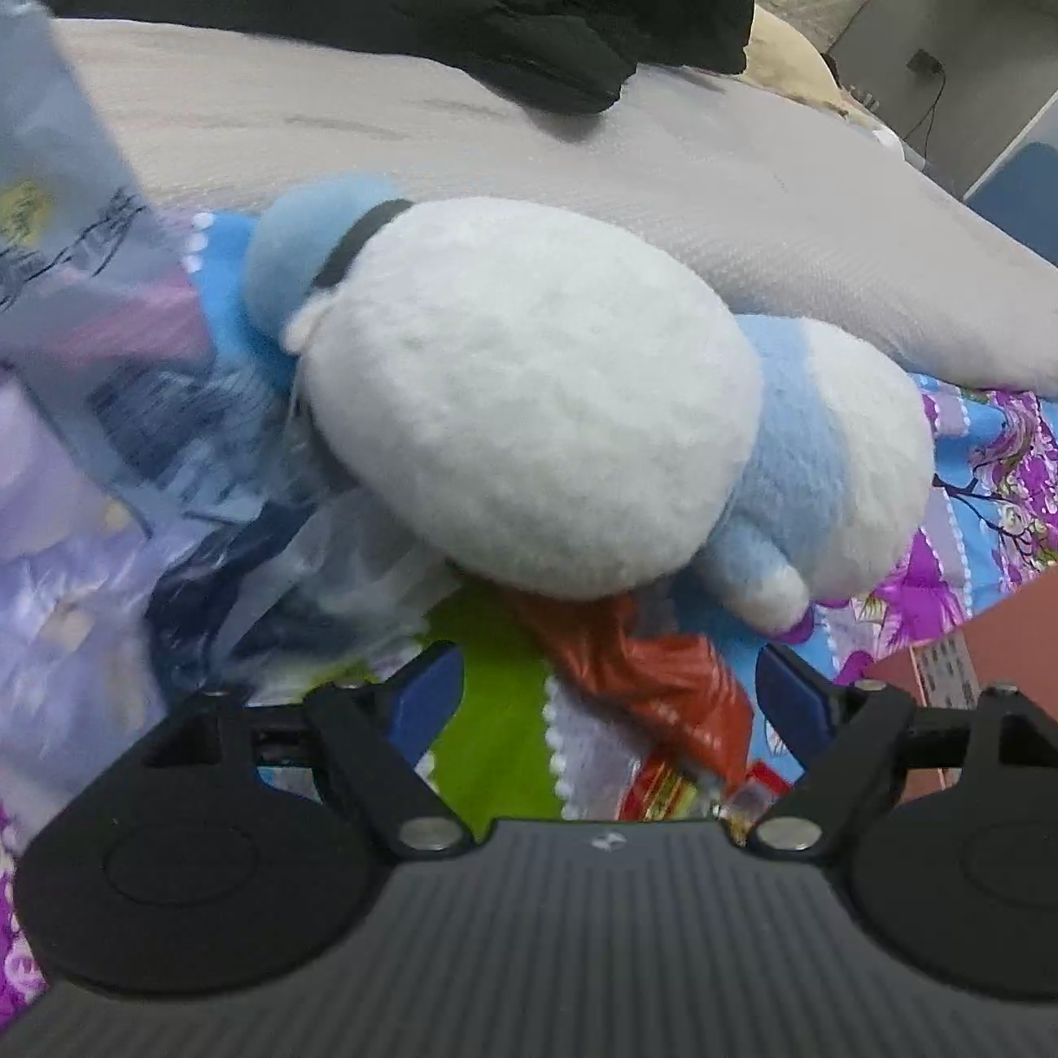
Operator: Using top-left origin pixel coordinates, which of the plush toy or the red snack packet at pixel [673, 681] has the maximum vertical coordinate?
Robot: the red snack packet
Operator: If you cropped rows off the top of the photo one at a time, which of the red snack packet at pixel [673, 681] or the plush toy would disappear first?
Robot: the plush toy
